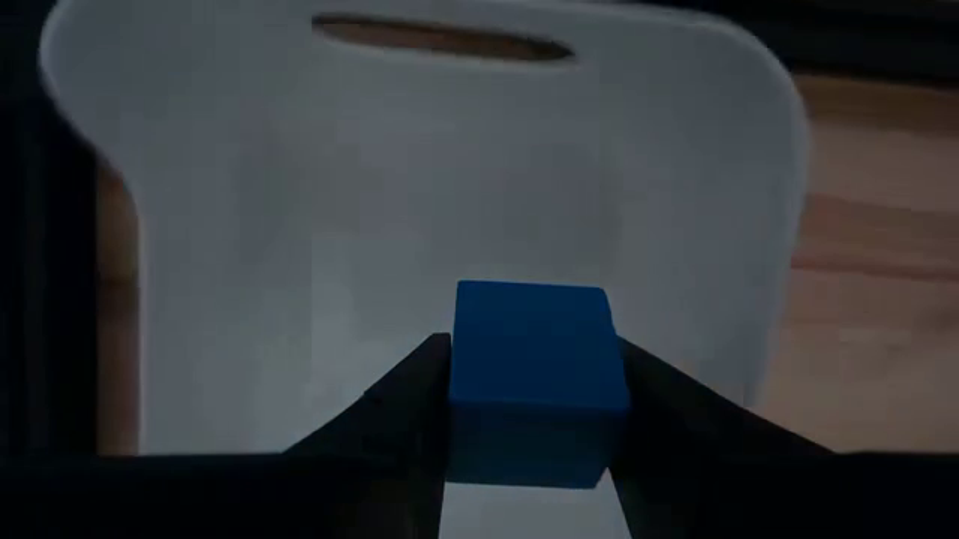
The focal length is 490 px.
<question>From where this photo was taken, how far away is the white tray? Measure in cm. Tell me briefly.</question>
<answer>About 17.1 cm from the camera.</answer>
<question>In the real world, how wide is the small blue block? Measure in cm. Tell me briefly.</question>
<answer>3.0 cm</answer>
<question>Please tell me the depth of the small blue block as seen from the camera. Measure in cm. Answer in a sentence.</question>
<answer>Its depth is about 7.8 cm.</answer>
